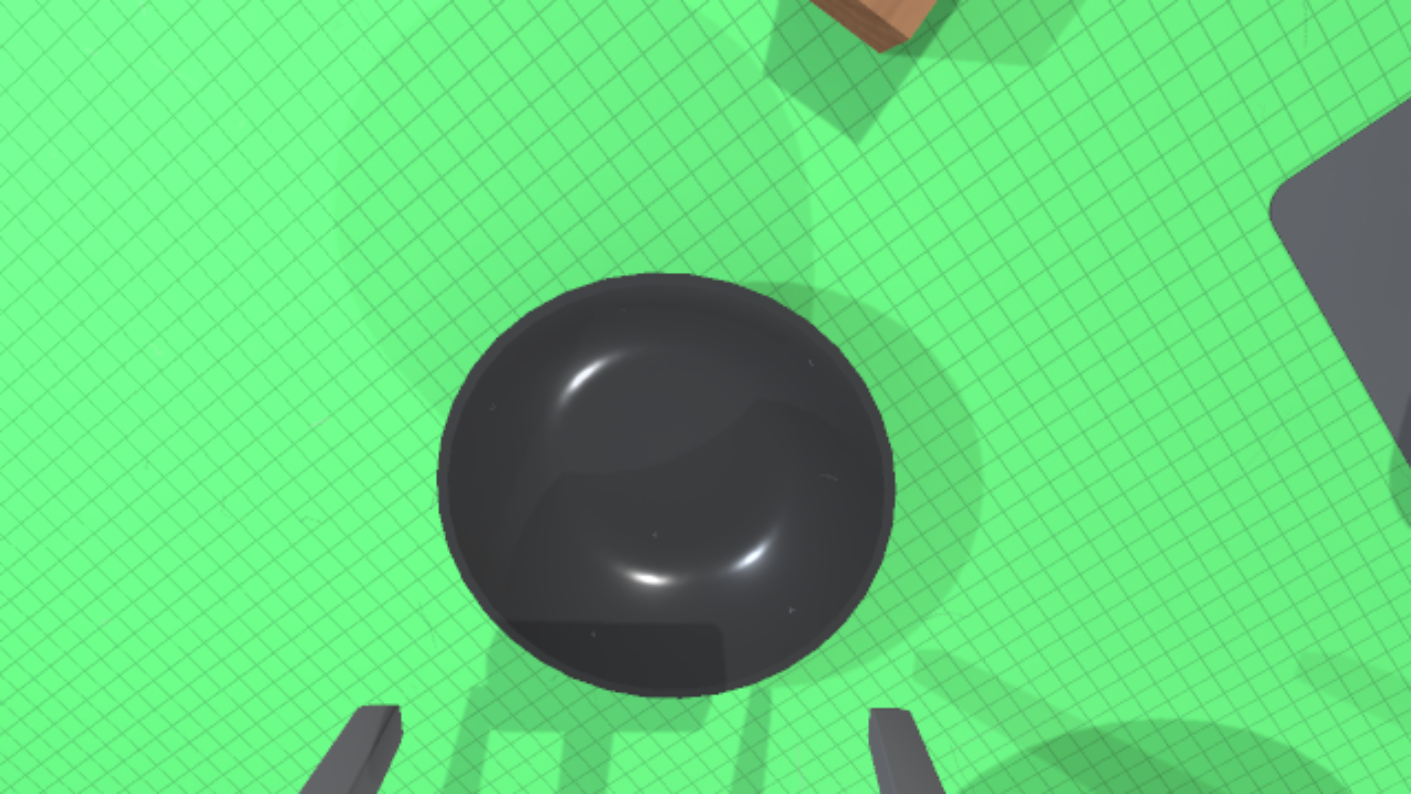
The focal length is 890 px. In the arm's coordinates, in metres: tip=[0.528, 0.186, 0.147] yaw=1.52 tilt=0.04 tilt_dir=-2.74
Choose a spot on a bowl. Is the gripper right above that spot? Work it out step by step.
Bowl: pixel (666, 486)
Going straight down, the gripper lands at: (673, 465)
Offset right in the picture ≈ -0.003 m
Offset up in the picture ≈ -0.007 m
Picture right, in the arm's axes = (cos(yaw), sin(yaw)) = (cos(1.52), sin(1.52)) = (0.051, 0.999)
Picture up, in the arm's axes = (-sin(yaw), cos(yaw)) = (-0.999, 0.051)
Move = offset right × picture right + offset up × picture up = -0.003 × (0.051, 0.999) + (-0.007) × (-0.999, 0.051) = (0.007, -0.003) m
Target = tip + move = (0.528, 0.186) + (0.007, -0.003) = (0.535, 0.183) m
Distance to move = √(0.007² + (-0.003)²) = 0.008 m
Lined up (within 0.02 m)? 0.008 < 0.02, so yes
